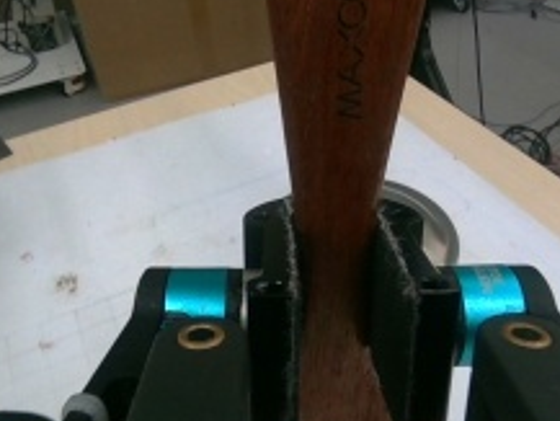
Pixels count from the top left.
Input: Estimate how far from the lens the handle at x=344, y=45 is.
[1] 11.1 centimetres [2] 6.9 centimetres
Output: [2] 6.9 centimetres
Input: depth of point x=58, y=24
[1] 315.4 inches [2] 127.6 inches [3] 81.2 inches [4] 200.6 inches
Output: [3] 81.2 inches
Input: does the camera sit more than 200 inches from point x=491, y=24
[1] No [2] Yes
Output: [1] No
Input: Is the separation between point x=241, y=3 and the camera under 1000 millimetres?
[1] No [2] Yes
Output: [1] No
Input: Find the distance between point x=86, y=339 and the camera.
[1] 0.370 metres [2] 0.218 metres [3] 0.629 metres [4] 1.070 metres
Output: [1] 0.370 metres
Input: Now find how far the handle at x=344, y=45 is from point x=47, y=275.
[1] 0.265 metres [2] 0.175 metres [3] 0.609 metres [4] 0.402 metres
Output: [4] 0.402 metres
